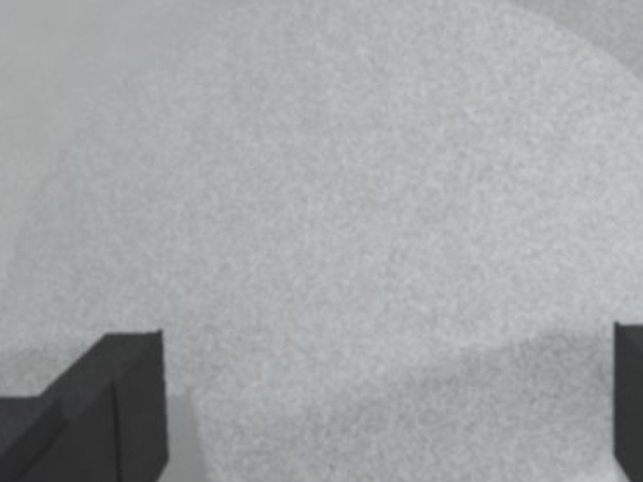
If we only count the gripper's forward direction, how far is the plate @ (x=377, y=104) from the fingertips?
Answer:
1.1 centimeters
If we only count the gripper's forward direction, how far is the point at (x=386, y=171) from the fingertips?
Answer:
1.0 centimeters
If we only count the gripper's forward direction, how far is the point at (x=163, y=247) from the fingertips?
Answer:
1.0 centimeters
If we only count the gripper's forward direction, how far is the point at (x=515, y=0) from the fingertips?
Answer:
1.2 centimeters
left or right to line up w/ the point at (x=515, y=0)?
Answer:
right
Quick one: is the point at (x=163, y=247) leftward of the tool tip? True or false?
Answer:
true
